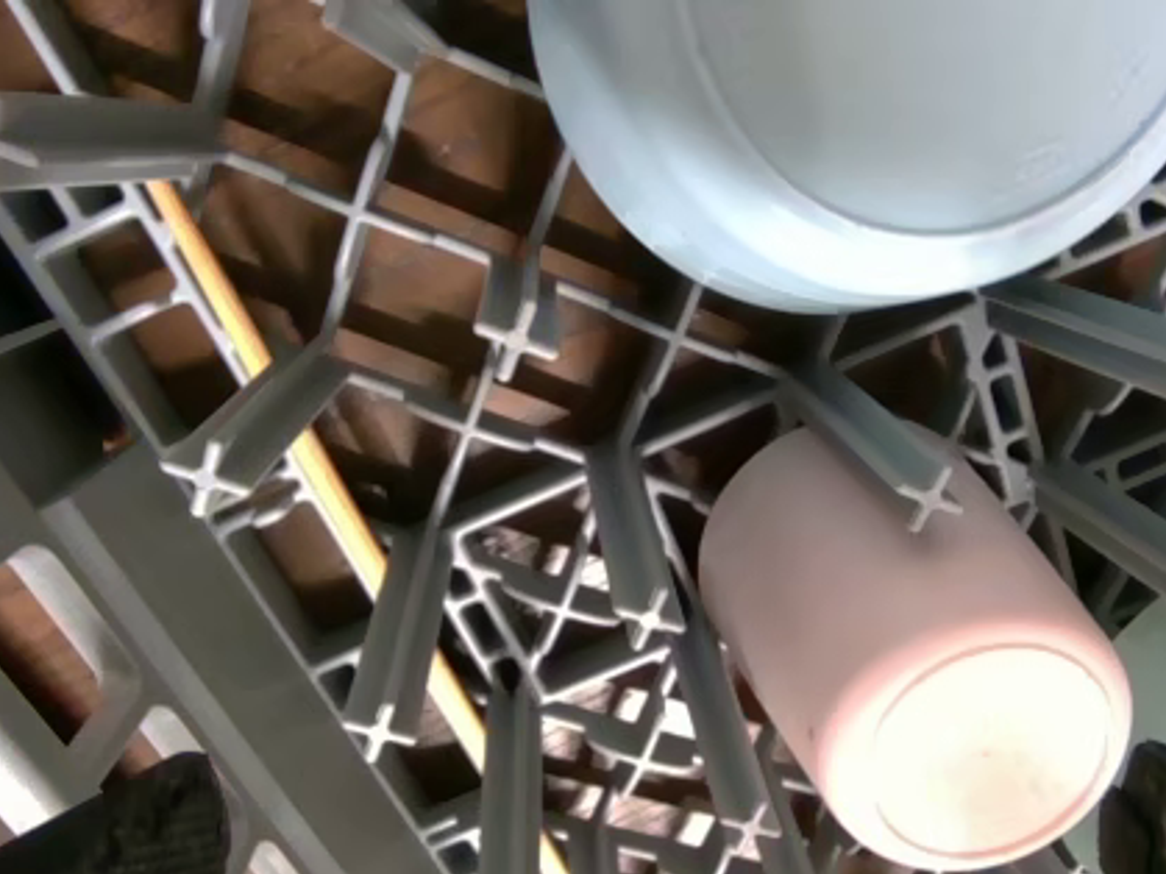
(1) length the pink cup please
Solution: ~10.2 cm.
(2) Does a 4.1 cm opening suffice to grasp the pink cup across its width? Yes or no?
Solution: No.
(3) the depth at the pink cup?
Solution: ~14.9 cm.
